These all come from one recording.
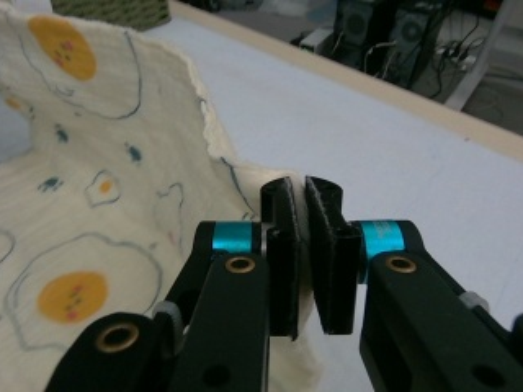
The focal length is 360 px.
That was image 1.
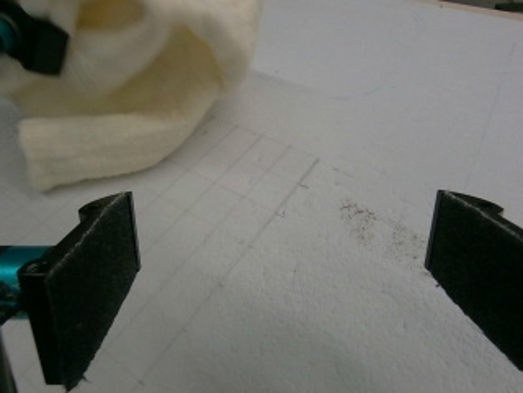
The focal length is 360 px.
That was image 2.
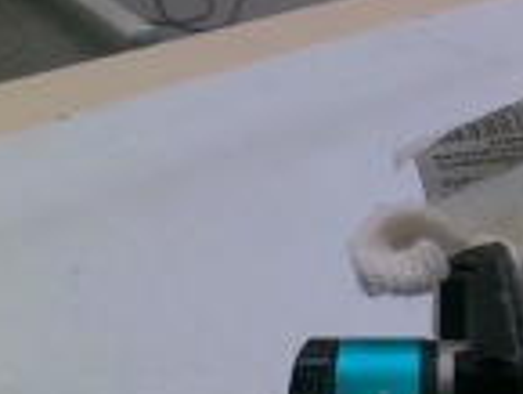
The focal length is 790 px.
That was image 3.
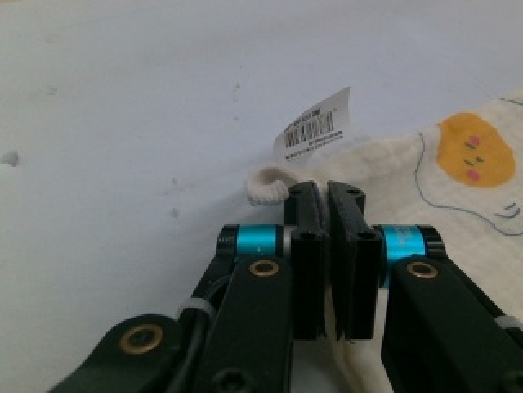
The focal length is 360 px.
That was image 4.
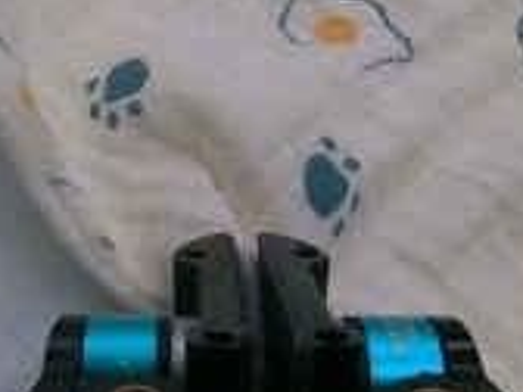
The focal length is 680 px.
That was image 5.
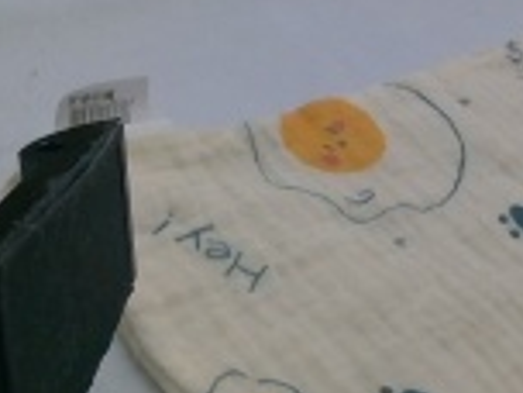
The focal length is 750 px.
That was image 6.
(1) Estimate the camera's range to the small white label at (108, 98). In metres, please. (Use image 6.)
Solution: Maybe 0.248 m.
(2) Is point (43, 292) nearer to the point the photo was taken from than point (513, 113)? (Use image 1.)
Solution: yes
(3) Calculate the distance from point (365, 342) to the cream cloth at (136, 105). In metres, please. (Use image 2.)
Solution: Straight line: 0.161 m.
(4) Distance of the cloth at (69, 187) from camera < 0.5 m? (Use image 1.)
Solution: yes
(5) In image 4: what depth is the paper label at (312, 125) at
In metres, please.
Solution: About 0.114 m.
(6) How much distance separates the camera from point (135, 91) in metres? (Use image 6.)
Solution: Roughly 0.255 m.
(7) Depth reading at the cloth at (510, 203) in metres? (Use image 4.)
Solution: 0.128 m.
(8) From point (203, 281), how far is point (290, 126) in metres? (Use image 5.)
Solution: I get 0.044 m.
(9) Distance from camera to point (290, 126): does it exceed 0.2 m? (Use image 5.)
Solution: no
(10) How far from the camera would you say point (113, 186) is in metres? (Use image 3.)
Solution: That's 0.316 m.
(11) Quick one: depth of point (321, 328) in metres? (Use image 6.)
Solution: Its depth is about 0.199 m.
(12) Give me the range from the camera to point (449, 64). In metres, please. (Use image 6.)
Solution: Roughly 0.297 m from the viewpoint.
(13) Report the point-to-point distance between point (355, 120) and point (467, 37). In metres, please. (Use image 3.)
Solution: About 0.109 m, straight-line.
